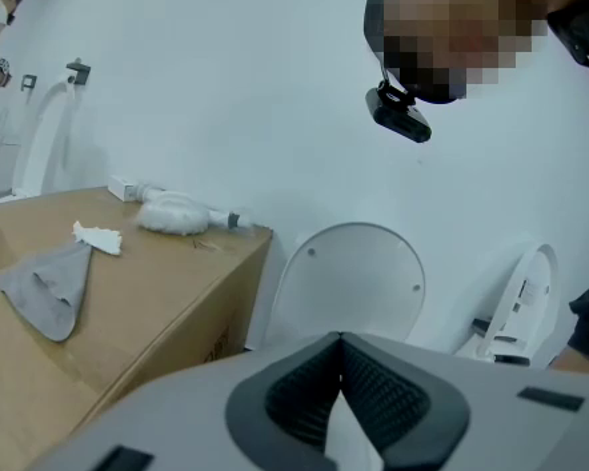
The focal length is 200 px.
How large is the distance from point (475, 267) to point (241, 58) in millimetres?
1154

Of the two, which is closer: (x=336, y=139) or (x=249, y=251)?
(x=249, y=251)

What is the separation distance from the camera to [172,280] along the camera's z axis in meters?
0.321

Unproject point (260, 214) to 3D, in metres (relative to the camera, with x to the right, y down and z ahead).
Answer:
(-0.111, -0.069, 0.663)

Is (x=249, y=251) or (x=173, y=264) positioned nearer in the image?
(x=173, y=264)

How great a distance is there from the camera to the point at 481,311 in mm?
623

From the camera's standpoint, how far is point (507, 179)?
48.7 centimetres

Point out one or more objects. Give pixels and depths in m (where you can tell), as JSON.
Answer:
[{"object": "grey rag", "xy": [48, 288]}, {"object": "raised toilet lid", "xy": [347, 283], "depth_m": 0.444}]

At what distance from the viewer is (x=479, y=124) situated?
46.8 cm

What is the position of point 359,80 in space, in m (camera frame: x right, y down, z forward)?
(0.183, -0.491, 0.518)

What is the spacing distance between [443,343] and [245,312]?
84.9 cm

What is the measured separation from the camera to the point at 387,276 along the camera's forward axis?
42.9 centimetres

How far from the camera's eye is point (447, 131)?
1.643 feet

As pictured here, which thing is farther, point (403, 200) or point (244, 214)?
point (244, 214)

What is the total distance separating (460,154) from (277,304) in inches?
29.13

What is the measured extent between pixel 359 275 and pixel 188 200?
1.540 ft

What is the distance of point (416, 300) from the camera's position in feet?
1.387

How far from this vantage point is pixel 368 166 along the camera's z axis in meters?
0.575
